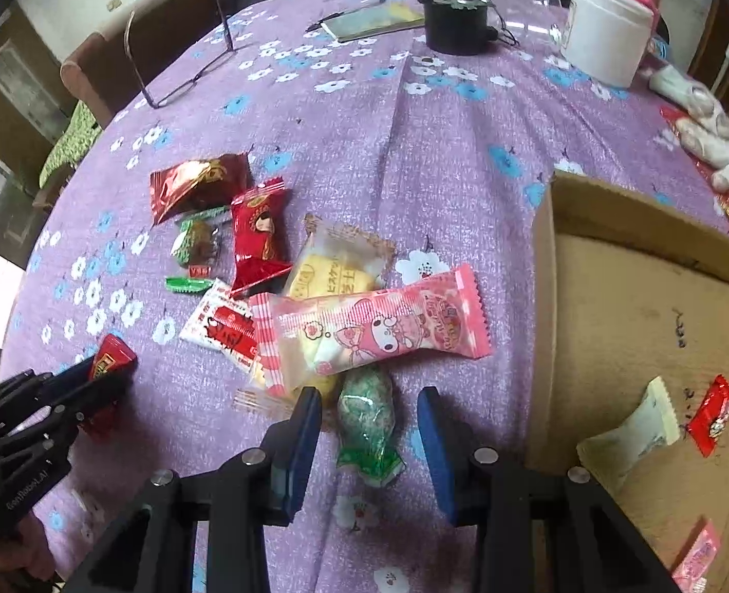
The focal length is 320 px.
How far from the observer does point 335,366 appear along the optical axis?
0.114m

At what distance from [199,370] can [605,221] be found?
8.89 inches

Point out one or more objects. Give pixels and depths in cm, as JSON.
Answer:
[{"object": "yellow biscuit packet", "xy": [331, 276], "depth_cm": 14.0}, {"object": "green-white wrapped candy", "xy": [367, 420], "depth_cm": 11.5}, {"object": "red packet", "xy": [259, 235], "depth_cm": 15.1}, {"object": "cardboard box", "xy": [629, 307], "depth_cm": 12.2}, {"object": "pink cartoon packet", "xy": [372, 327], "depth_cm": 11.6}]

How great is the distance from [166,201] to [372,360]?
0.525ft

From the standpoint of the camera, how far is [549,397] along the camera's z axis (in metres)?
0.089

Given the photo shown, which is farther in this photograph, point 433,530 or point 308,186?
point 308,186

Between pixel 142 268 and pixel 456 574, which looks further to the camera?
pixel 142 268

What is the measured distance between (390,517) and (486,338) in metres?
0.089

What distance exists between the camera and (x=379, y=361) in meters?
0.129

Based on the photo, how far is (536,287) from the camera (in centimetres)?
13.4

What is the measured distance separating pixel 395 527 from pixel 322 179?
0.187 m

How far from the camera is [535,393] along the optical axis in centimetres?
11.1

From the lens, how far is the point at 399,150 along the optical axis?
175mm

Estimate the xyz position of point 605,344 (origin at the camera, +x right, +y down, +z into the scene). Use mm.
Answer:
(116, 21, 119)

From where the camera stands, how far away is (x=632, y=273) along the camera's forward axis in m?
0.127

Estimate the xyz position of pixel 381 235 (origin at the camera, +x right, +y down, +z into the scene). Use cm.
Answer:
(0.9, -3.1, 15.9)

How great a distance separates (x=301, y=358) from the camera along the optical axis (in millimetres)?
116

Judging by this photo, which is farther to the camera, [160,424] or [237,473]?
[160,424]
